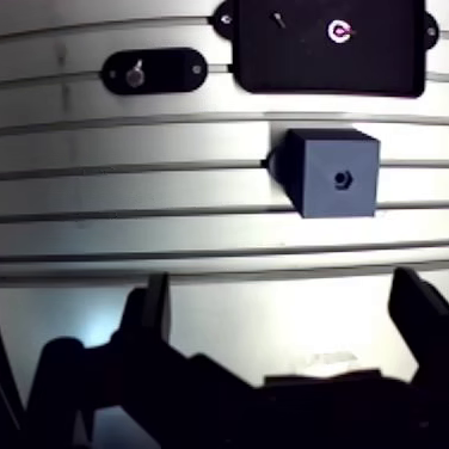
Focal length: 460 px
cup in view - False
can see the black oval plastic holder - True
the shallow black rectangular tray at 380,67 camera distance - 432 millimetres
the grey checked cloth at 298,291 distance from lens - Grey checked cloth not visible
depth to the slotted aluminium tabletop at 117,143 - 461 millimetres
